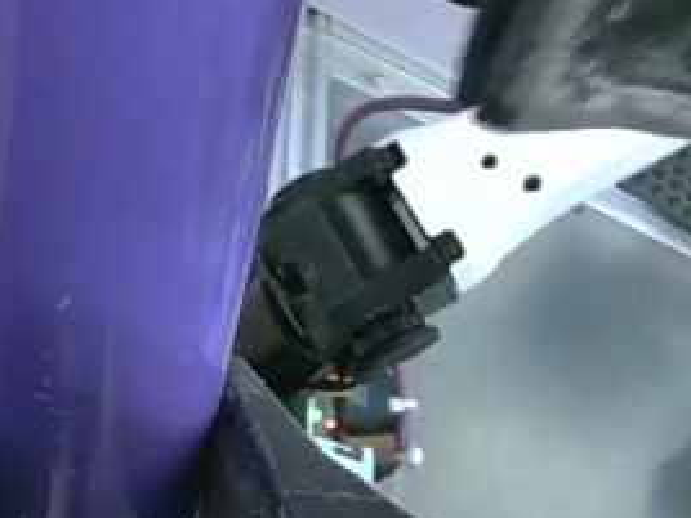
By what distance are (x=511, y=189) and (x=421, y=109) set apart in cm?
33.0

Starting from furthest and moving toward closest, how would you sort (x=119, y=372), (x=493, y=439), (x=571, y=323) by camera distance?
(x=571, y=323) → (x=493, y=439) → (x=119, y=372)

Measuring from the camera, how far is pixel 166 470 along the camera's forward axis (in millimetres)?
118

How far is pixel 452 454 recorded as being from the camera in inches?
25.94

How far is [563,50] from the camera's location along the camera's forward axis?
0.073 m

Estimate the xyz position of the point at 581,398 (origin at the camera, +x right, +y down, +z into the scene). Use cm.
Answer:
(14.2, 8.8, 75.7)

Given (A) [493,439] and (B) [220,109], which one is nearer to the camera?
(B) [220,109]

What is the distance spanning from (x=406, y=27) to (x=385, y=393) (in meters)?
0.309

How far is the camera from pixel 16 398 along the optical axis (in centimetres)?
10.4

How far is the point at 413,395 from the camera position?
666 mm

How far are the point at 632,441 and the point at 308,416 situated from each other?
0.256 m

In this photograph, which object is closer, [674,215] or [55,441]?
[55,441]

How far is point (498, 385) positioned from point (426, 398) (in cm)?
6.3

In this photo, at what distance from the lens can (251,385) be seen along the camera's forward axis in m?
0.131

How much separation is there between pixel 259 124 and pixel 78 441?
0.038 meters

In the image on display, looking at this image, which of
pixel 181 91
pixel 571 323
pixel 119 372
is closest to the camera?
pixel 181 91

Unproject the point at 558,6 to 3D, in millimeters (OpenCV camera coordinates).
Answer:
(12, -15, 72)

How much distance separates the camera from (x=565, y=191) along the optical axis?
0.494m

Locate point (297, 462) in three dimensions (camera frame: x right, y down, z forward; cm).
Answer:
(-0.5, 1.9, 10.7)

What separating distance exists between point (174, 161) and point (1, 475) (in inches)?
1.85

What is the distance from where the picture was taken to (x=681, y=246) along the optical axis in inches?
36.72

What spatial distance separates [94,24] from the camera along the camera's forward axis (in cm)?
7.6

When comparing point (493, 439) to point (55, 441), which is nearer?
point (55, 441)
